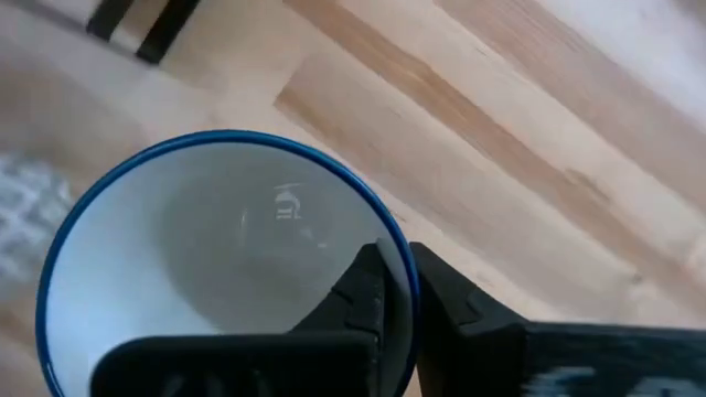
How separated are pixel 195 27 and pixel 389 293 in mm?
155

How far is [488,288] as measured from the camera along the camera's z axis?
0.188 m

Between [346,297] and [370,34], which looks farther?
[370,34]

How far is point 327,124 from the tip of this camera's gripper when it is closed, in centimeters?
8.9

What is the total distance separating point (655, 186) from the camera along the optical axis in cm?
18.5

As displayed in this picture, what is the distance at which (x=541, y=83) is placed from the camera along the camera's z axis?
0.176m

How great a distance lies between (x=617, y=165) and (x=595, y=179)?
0.013 m

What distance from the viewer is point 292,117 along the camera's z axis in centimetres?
17.3

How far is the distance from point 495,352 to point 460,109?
14.9 centimetres

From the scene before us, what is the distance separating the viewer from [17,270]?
17.6 centimetres

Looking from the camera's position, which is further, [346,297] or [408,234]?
[408,234]

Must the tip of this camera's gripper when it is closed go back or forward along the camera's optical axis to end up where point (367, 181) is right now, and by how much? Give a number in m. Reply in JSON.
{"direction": "forward", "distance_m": 0.070}

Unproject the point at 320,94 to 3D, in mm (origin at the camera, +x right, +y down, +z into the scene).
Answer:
(-19, -51, 173)

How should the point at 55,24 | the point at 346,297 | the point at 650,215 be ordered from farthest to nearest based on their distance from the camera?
the point at 650,215 → the point at 55,24 → the point at 346,297

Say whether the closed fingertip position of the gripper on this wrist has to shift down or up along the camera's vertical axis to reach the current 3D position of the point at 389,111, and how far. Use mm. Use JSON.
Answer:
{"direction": "up", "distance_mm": 61}

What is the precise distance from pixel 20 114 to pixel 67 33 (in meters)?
0.044

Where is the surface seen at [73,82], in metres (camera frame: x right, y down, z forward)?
(-0.135, -0.055, 0.167)

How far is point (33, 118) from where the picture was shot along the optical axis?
16.8 cm

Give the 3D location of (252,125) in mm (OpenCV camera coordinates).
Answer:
(-52, -36, 173)

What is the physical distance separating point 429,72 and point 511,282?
11.6cm

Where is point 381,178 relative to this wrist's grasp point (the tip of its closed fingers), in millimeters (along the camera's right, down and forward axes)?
(0, -29, 70)

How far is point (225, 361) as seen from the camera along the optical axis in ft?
0.115

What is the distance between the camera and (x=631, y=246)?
0.189 m

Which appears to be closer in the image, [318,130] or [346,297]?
[346,297]

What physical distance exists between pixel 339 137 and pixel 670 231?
18.2 centimetres

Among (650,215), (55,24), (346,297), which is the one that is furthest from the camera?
(650,215)

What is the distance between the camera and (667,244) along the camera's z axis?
0.190 m
